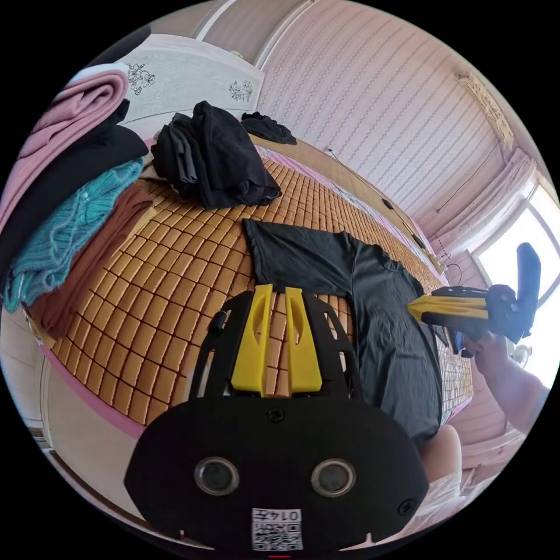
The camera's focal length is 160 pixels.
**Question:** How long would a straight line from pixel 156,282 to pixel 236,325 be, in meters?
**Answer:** roughly 0.190m

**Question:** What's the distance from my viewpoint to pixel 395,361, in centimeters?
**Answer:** roughly 28.2cm

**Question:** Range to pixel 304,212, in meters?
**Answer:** roughly 0.429m

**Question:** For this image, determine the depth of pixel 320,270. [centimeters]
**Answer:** roughly 32.8cm

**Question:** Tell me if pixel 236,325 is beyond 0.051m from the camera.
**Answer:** yes

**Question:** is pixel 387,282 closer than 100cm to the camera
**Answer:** yes

